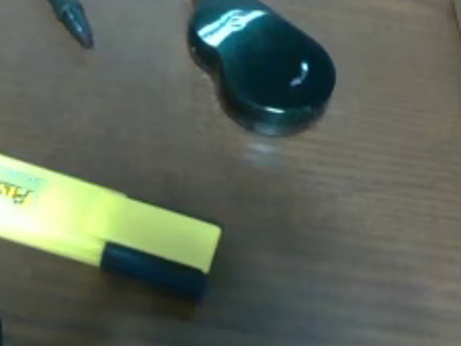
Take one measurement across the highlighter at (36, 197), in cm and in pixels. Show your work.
Real size ≈ 2.3 cm
Opposite edges: (22, 242), (46, 170)
Size in pixels = √((46 − 22)² + (242 − 170)²) = 76 px
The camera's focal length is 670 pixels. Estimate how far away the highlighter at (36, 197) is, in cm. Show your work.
Distance from the camera = focal length × real size / size in pixels = 670 × 2.3 / 76 = 20.3 cm
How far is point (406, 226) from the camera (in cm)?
24.9
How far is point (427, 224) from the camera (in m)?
0.252
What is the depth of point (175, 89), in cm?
26.5
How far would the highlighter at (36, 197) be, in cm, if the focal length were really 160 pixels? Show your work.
Distance from the camera = focal length × real size / size in pixels = 160 × 2.3 / 76 = 4.8 cm
